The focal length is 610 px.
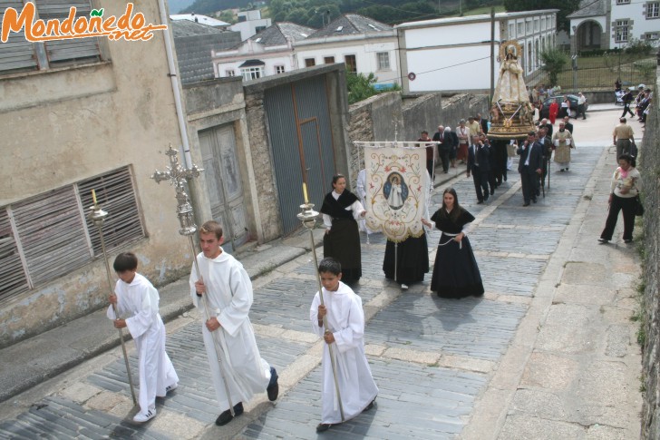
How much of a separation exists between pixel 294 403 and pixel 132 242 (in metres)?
4.77

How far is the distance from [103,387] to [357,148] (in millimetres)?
9555

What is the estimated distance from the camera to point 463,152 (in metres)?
21.4

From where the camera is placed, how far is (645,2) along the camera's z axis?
182 feet

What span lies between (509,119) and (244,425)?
13624mm

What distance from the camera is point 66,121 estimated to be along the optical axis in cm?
896

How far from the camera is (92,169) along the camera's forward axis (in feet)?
30.7

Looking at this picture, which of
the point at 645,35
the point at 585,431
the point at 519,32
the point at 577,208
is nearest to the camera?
the point at 585,431

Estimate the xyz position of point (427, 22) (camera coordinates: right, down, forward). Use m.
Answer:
(7.15, -14.50, 44.47)

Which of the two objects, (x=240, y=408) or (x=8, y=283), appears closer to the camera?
(x=240, y=408)

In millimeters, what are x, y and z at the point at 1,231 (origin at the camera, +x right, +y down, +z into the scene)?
(-4443, 159, 8195)

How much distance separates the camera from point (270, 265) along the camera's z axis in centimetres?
1147

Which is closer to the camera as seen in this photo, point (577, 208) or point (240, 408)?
point (240, 408)

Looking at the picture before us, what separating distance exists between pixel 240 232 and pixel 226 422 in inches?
265

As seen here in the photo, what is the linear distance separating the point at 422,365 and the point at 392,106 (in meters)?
12.1

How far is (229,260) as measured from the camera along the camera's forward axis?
621cm

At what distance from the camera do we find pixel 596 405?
6074 millimetres

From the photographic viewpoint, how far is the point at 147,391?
6.62m

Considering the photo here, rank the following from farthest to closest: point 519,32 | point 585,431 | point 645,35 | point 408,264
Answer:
point 645,35 → point 519,32 → point 408,264 → point 585,431

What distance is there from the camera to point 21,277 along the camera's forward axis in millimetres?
8469

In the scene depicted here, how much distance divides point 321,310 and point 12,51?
6026mm

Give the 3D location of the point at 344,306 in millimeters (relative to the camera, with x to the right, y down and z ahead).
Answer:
(139, 850, 5980)

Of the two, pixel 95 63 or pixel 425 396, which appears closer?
pixel 425 396
